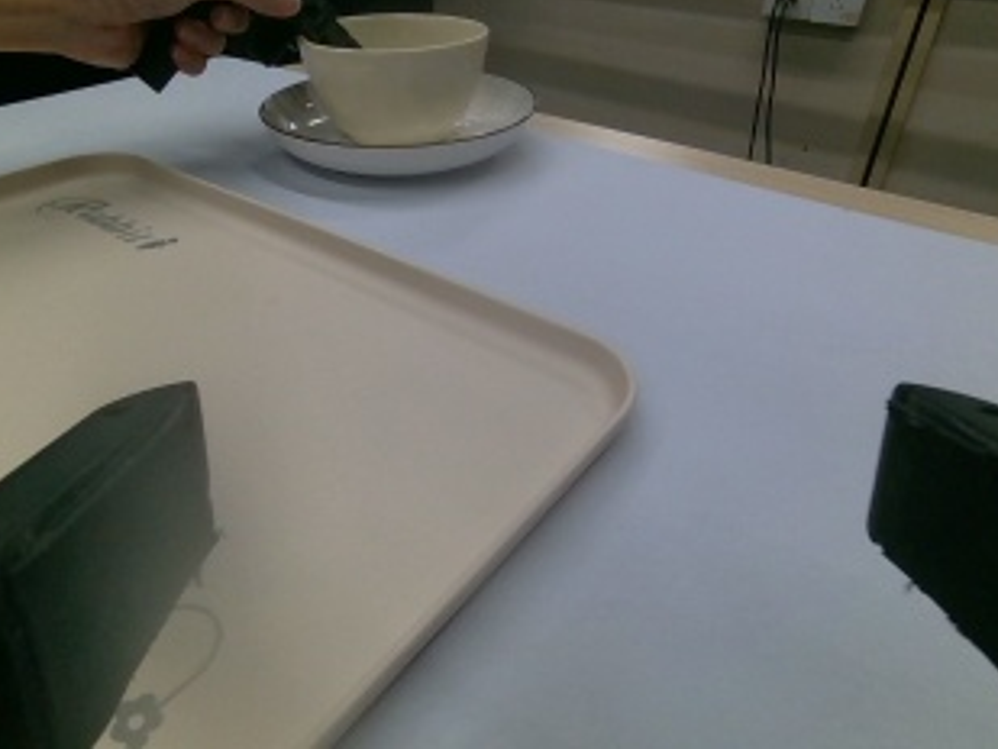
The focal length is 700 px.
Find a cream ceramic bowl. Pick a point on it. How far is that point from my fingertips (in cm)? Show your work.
Where the fingertips would meet: at (532, 402), depth ≈ 11.2 cm
Cream ceramic bowl: at (395, 88), depth ≈ 40.6 cm
Forward = object depth - fingertip depth = 40.6 - 11.2 = 29.4 cm
Right of the fingertips ≈ -5.6 cm
Down from the fingertips ≈ -16.4 cm
Distance = √(forward² + right² + down²) = √(29.4² + (-5.6)² + (-16.4)²) = 34.1 cm
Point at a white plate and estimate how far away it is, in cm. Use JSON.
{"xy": [314, 143], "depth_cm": 40.0}
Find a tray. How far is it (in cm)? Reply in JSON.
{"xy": [46, 288], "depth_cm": 31.5}
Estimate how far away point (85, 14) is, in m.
0.373
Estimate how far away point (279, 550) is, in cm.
20.1
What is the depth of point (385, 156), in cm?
39.6
